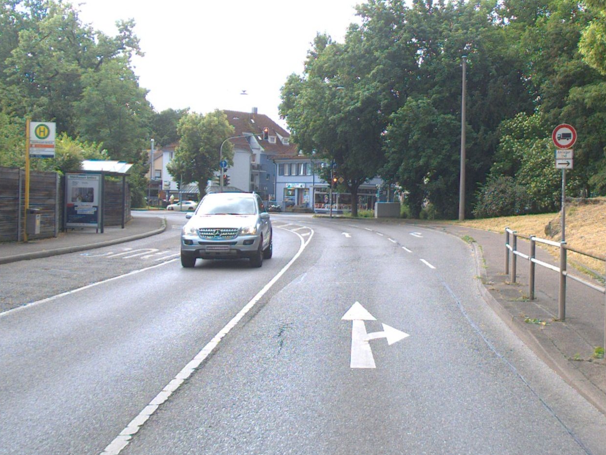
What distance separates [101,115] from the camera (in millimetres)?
41618

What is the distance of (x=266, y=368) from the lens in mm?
7438

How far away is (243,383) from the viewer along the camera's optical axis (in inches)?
269

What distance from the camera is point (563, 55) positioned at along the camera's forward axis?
48.5 m

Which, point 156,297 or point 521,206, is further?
point 521,206

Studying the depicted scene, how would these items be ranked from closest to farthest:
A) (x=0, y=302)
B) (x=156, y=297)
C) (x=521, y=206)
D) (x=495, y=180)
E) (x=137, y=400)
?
(x=137, y=400) < (x=0, y=302) < (x=156, y=297) < (x=521, y=206) < (x=495, y=180)

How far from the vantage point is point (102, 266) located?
729 inches

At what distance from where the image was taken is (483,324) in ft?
32.6

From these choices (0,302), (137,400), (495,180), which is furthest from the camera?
(495,180)

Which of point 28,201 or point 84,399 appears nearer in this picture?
point 84,399

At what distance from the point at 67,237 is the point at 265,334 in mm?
19780

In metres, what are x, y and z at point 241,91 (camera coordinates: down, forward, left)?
(-7.54, 45.94, 3.54)

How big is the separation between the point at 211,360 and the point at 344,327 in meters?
2.39

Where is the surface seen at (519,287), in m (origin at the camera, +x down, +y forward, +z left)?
(0.97, 12.93, -3.62)

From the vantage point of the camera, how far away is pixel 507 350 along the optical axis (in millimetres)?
8231

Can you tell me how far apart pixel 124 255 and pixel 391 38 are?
3753 cm

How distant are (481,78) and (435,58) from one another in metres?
3.69

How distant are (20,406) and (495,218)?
130ft

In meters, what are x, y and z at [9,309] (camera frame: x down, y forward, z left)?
(1.10, 11.70, 4.18)

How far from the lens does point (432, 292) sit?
1363cm

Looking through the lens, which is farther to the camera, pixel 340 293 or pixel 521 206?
pixel 521 206

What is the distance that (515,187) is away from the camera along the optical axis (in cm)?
4724

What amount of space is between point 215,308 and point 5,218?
13453 millimetres
